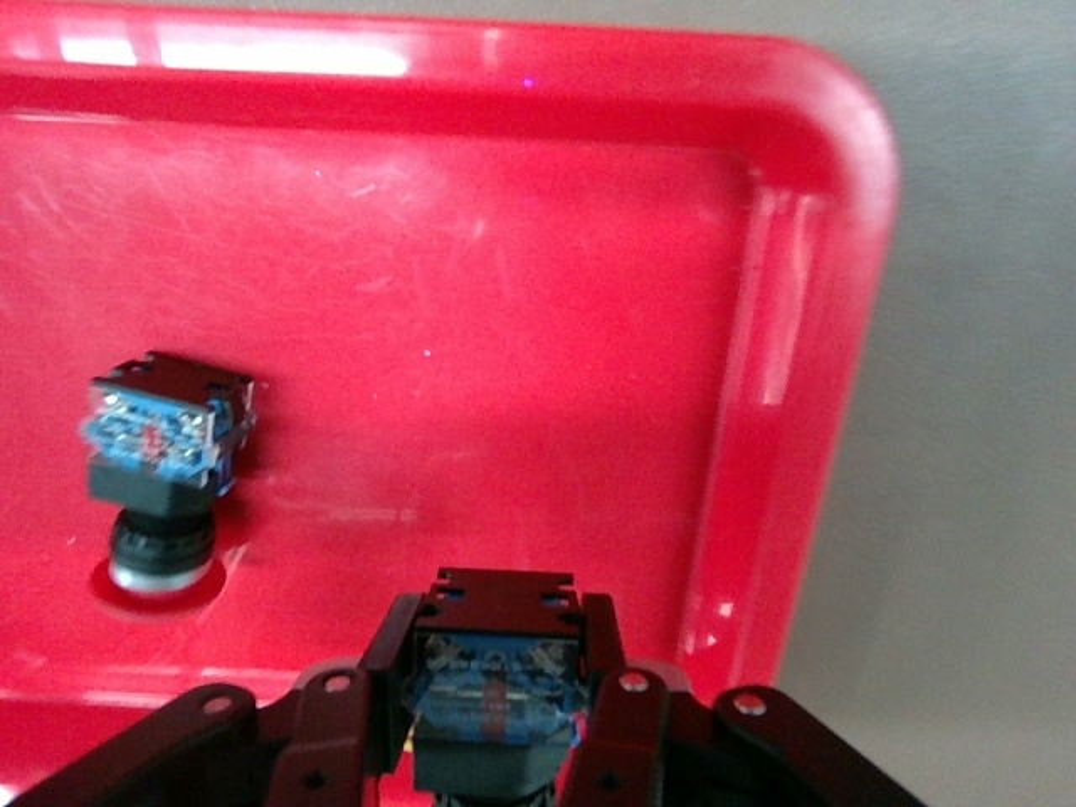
the similar switch located at (x=162, y=464) estimated length	7.3 cm
camera-nearest of the dark blocky switch located at (x=496, y=673) and the similar switch located at (x=162, y=464)	the dark blocky switch
